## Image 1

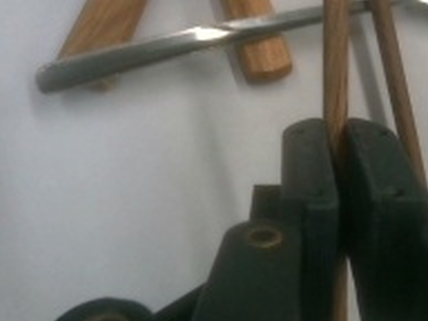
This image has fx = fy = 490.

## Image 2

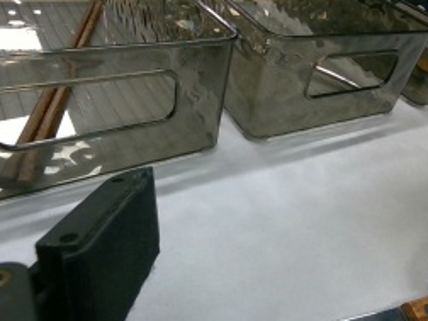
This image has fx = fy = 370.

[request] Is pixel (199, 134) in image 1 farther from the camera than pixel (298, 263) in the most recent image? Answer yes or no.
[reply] no
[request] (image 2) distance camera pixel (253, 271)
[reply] approximately 176 mm
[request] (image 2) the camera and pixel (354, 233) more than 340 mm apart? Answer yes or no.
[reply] no
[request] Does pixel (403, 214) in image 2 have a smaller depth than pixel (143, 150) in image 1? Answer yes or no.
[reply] no
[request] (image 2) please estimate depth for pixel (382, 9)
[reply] approximately 298 mm
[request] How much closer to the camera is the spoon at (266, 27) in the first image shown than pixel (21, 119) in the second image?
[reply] 87 mm
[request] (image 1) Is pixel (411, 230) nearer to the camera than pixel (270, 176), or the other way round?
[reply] pixel (411, 230)
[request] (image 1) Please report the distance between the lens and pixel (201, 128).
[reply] approximately 156 mm
